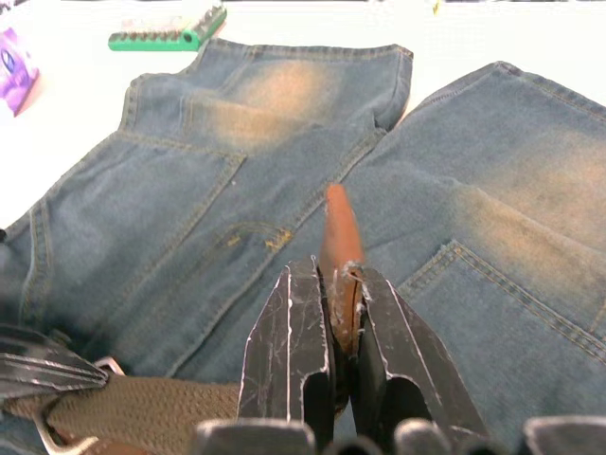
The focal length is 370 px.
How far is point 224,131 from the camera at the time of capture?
0.35 meters

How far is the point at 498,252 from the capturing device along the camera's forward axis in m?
0.24

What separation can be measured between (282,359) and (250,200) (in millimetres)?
233

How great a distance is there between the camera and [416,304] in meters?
0.22

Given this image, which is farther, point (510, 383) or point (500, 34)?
point (500, 34)

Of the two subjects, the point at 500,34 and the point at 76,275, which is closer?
the point at 76,275

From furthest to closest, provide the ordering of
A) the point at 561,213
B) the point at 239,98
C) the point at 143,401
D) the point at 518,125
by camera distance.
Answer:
1. the point at 239,98
2. the point at 518,125
3. the point at 561,213
4. the point at 143,401

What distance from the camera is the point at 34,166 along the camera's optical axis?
0.36 meters

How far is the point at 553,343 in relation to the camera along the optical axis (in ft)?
0.65

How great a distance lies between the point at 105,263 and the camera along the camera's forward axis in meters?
0.27

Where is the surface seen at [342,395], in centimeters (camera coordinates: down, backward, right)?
(3.3, -7.3, 0.7)

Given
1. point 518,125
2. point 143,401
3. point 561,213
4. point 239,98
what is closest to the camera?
point 143,401

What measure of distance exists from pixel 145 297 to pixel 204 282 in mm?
40

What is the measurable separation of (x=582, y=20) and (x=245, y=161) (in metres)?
0.42

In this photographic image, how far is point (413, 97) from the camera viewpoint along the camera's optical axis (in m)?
0.36

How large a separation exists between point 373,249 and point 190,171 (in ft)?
0.58

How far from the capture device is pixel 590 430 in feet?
0.16

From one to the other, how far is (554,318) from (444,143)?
0.505 feet

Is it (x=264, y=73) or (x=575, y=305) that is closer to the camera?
(x=575, y=305)

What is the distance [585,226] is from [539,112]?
4.88 inches

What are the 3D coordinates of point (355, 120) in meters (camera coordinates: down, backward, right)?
(-0.093, -0.322, 0.044)

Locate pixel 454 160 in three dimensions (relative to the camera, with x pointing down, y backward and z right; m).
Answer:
(-0.053, -0.289, 0.117)

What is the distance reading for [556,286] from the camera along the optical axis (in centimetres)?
21.8
